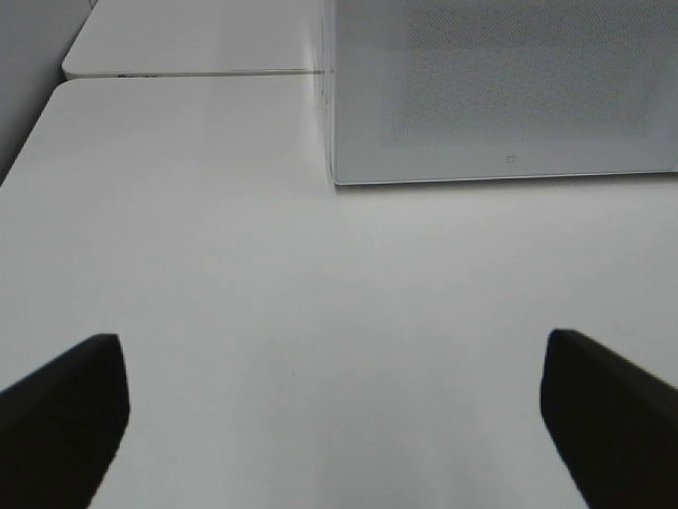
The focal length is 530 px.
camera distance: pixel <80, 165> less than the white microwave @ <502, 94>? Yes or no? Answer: No.
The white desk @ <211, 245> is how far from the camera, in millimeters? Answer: Around 478 millimeters.
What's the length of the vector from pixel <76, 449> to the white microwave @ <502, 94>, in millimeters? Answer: Around 420 millimeters.
